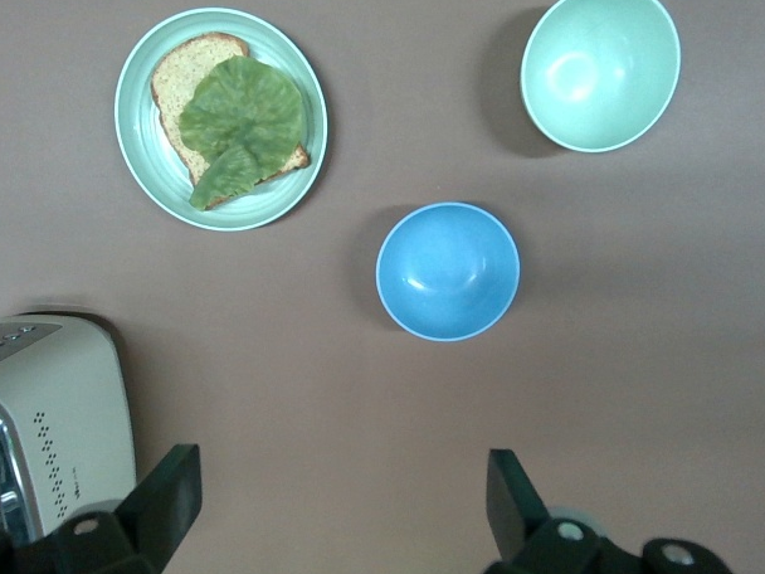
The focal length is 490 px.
Operator: How do I reposition the tool tip sideways and up or down so it's aimed at the blue bowl at (448, 261)? Round it. Spell it out.
Robot: Eight centimetres right, six centimetres up
Operator: How far away along the pointing direction is the blue bowl at (448, 261) from the gripper fingertips? Round it. Spell it out.
Robot: Thirty-four centimetres
Operator: 20 centimetres forward along the gripper axis — would that still leave it short of the plate at (160, 173)?
Robot: Yep
Operator: how far left right up down to get on the plate at (160, 173)
Round it. Spell it out.
Robot: Twenty centimetres left, fifteen centimetres up
